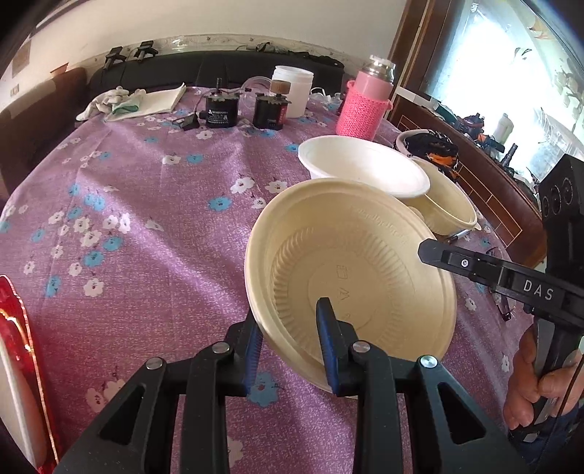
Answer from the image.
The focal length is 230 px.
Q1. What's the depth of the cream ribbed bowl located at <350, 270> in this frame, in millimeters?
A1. It's about 170 millimeters away.

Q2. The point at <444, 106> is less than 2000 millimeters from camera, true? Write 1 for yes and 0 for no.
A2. 1

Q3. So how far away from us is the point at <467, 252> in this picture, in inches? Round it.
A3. I'd say 5 inches.

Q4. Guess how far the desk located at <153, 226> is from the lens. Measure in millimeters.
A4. Approximately 167 millimeters.

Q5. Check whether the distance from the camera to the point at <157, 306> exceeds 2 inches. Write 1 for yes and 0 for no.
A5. 1

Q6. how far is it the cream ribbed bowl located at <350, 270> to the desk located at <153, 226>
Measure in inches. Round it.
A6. 7 inches or so.

